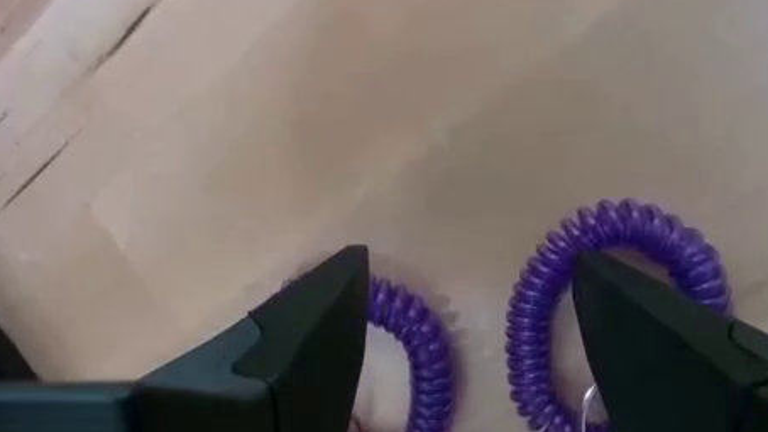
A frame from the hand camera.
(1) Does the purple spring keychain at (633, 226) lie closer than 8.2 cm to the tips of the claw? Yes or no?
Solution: yes
